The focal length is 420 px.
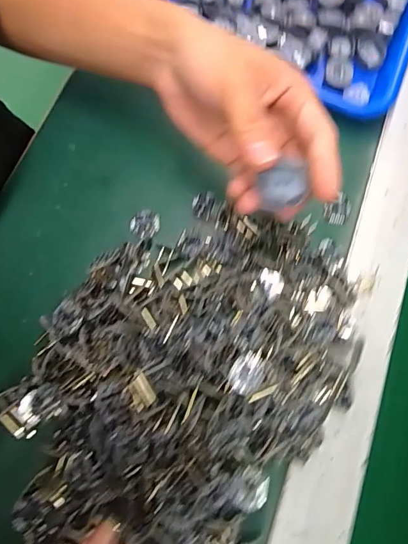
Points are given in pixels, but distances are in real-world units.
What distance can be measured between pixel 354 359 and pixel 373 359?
0.076ft

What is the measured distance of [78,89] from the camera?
370mm

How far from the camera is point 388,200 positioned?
13.84 inches

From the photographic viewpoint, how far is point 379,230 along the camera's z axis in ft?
1.13

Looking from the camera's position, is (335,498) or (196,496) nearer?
(196,496)

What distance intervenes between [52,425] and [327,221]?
264 millimetres

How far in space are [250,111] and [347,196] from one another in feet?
0.55

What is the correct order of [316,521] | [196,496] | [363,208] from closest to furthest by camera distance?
1. [196,496]
2. [316,521]
3. [363,208]

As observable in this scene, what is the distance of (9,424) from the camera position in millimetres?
323

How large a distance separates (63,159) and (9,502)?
0.26m

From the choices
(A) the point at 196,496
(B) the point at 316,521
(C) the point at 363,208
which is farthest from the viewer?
(C) the point at 363,208

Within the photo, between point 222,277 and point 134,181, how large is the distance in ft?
0.44

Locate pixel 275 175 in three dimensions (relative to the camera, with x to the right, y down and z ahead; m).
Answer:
(0.039, -0.053, 0.220)

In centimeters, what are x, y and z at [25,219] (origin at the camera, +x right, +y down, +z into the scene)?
(-15.2, -4.8, 36.7)

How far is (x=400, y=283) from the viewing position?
33.3 cm

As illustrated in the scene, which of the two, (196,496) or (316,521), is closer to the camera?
(196,496)

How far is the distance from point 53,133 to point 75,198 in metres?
0.06

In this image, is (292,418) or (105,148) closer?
(292,418)

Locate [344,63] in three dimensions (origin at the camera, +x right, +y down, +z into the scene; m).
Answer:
(0.131, -0.195, 0.360)

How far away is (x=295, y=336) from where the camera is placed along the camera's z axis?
31.2 centimetres

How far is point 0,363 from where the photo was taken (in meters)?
0.34

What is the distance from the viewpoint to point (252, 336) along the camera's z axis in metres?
0.31

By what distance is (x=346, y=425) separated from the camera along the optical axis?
0.32 m
